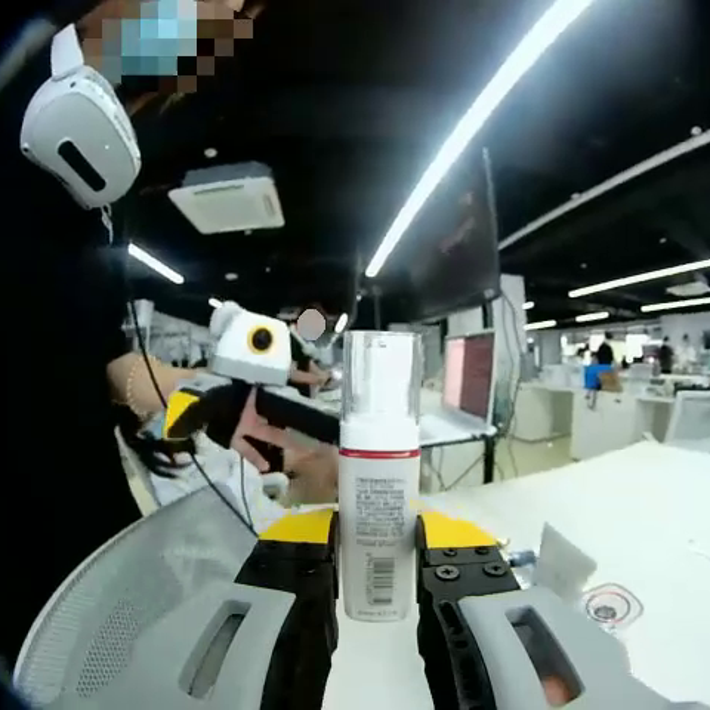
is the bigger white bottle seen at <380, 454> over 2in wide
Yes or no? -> no
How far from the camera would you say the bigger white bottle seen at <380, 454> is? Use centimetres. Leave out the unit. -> 10.2
